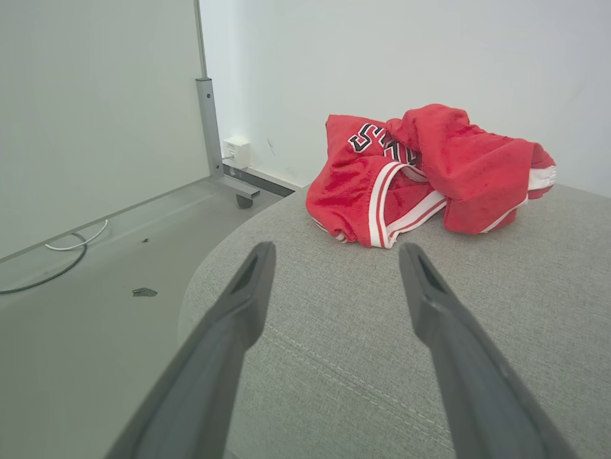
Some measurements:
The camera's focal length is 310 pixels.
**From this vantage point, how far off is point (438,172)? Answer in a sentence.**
Point (438,172) lies at roughly 28.8 centimetres from the camera.

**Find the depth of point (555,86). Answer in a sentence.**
Relative to the camera, point (555,86) sits at a depth of 56.0 centimetres.

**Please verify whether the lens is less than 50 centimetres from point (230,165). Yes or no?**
No

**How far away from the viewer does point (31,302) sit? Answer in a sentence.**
Seen from the camera, point (31,302) lies at a depth of 69.9 centimetres.

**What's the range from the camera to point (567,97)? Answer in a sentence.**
From the viewpoint of this photo, point (567,97) is 55.6 centimetres away.

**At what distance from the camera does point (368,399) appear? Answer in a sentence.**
In this image, the depth of point (368,399) is roughly 21.2 centimetres.

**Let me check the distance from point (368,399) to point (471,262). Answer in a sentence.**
Between point (368,399) and point (471,262), the distance is 16.2 centimetres.

